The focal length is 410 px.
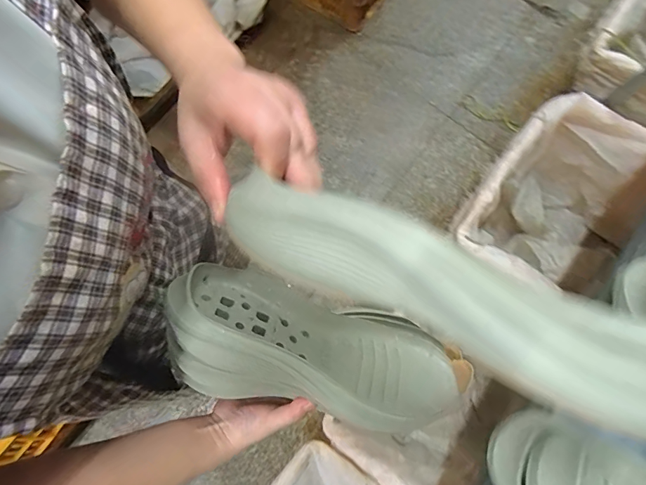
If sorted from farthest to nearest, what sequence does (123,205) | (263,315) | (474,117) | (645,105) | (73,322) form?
(474,117), (645,105), (263,315), (123,205), (73,322)

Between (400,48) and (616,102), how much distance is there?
82.4 cm

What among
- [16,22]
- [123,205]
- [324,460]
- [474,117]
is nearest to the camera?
[16,22]

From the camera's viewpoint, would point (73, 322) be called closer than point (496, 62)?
Yes

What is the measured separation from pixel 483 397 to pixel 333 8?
4.905ft

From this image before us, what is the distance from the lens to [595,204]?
3.712ft

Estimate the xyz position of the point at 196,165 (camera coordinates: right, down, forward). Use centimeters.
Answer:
(-7.6, -4.6, 24.5)

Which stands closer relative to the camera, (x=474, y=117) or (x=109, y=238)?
(x=109, y=238)

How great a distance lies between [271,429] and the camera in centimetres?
42.0

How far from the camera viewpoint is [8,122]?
0.193 meters

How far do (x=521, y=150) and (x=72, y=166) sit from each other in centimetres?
97.9

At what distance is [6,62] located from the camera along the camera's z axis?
0.633 ft

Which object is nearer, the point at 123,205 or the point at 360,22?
the point at 123,205

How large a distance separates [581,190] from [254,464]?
123.5 cm

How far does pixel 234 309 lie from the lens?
37.0cm

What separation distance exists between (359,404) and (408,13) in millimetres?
1729

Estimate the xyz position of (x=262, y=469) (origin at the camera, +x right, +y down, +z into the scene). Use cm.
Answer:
(-18.4, 68.6, 123.6)

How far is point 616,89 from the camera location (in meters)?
1.077

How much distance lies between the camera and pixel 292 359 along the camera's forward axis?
336mm

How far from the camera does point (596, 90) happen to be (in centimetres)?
110.5

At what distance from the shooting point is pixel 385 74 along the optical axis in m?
1.586

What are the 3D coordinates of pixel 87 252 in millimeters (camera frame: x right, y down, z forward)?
(-131, 6, 228)

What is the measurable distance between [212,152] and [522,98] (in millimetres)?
1651
